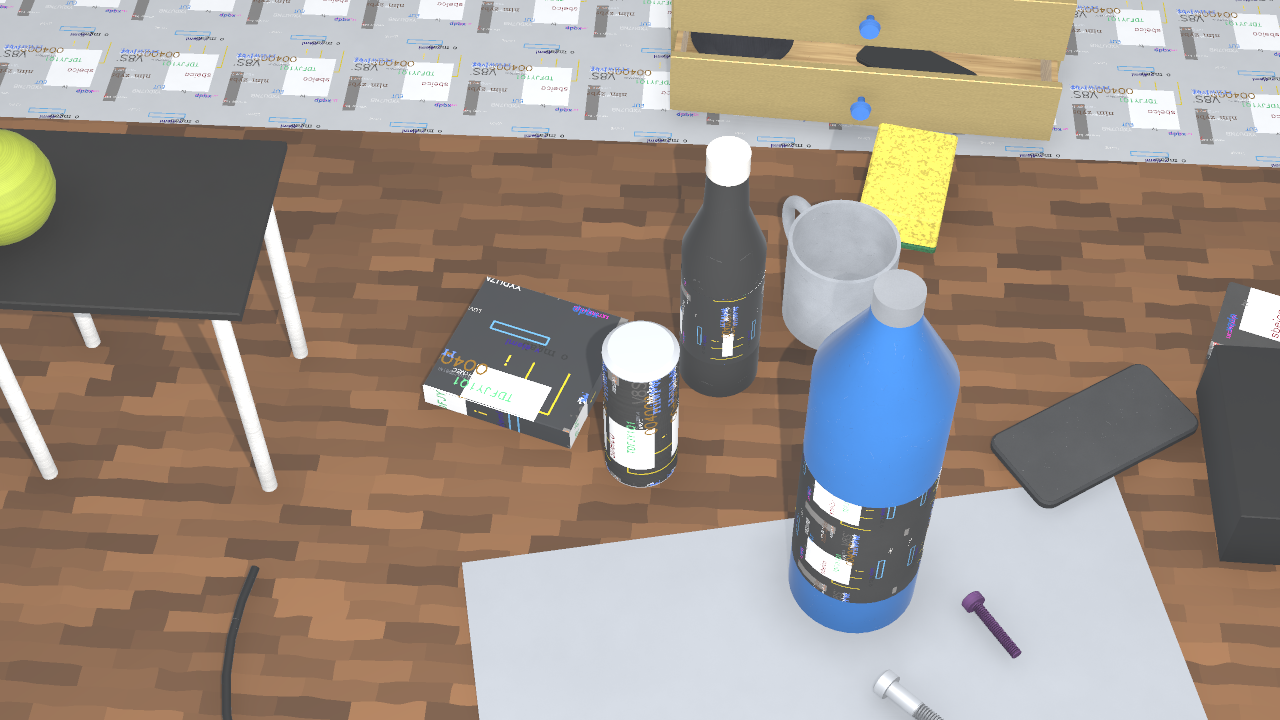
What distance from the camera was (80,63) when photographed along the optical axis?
2.508 m

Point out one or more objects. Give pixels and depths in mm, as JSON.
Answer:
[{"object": "bolt", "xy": [989, 621], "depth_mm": 1220}, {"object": "bottle", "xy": [722, 278], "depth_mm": 1246}]

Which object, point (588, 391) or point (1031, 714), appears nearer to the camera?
point (1031, 714)

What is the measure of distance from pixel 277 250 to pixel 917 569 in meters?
0.501

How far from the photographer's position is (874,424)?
104.3 cm

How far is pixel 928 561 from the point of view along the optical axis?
4.140 feet

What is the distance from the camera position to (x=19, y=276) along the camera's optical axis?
1.147 metres

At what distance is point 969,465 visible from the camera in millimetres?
1315

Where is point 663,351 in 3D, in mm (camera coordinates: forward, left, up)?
(1211, -16, 6)

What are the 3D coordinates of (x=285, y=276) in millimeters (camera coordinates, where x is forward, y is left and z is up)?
(1305, 257, 61)

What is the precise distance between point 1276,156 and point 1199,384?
116.2 centimetres

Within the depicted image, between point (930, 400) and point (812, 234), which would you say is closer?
point (930, 400)

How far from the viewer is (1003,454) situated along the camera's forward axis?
1.308m

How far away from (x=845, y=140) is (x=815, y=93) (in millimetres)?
79

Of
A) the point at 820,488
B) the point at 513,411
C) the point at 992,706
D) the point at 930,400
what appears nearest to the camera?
the point at 930,400

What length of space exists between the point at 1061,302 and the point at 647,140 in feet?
3.541

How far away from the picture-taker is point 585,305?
1.411 meters

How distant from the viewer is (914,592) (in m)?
1.247
